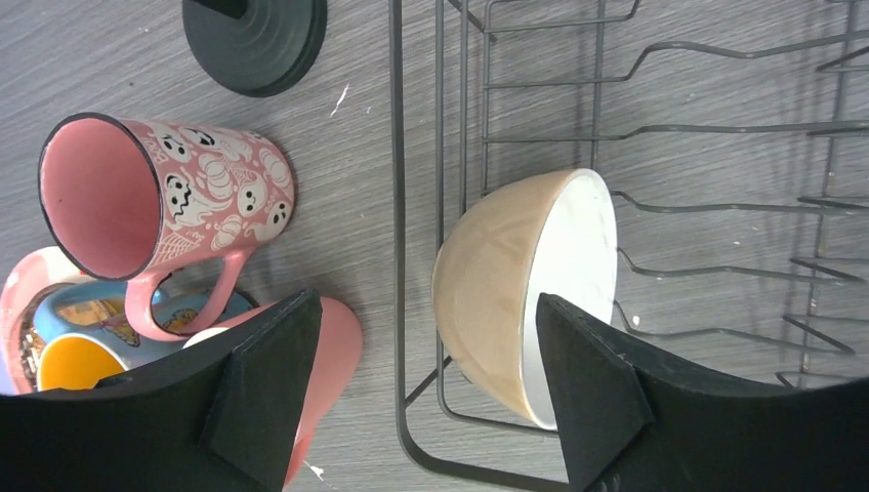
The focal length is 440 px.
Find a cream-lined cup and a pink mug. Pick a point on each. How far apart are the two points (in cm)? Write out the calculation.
Cream-lined cup: pixel (529, 246), depth ≈ 15.7 cm
Pink mug: pixel (167, 195), depth ≈ 21.7 cm
Difference across the image ≈ 16.7 cm
Depth difference = 21.7 − 15.7 = 6.0 cm
Distance = √(difference across the image² + depth difference²) = √(16.7² + 6.0²) = 17.7 cm
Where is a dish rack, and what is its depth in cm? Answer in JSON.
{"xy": [810, 338], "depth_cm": 24.7}
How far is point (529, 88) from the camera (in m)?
0.267
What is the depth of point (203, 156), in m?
0.245
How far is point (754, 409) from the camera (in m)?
0.049
